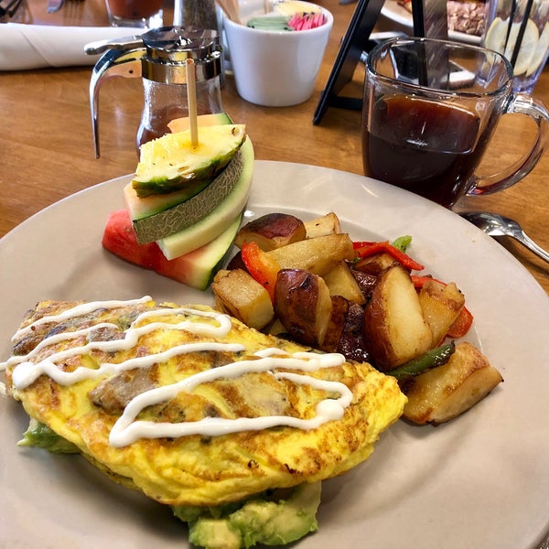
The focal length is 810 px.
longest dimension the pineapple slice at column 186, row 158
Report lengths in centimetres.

7.8

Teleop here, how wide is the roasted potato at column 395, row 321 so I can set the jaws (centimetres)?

3.3

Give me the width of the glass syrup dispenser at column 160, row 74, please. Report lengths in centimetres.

9.3

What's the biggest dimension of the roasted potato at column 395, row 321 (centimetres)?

5.6

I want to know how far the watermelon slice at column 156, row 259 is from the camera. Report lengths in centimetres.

51.8

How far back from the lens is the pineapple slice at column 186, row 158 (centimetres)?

51.4

